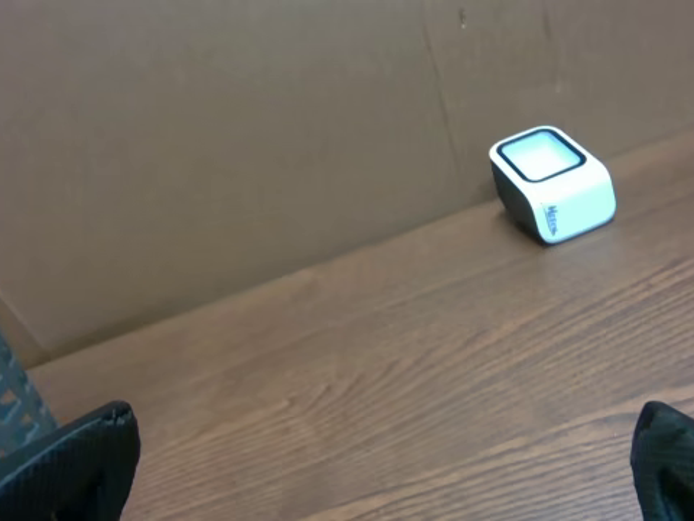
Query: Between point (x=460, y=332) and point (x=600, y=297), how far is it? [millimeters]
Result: Straight line: 123 millimeters.
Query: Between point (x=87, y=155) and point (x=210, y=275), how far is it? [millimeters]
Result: Straight line: 214 millimeters.
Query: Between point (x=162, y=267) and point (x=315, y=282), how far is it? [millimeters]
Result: Straight line: 229 millimeters.
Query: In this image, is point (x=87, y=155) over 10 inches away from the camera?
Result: yep
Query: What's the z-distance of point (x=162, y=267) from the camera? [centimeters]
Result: 67.1 centimeters.
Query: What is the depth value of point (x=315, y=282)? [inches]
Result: Close to 23.7 inches.
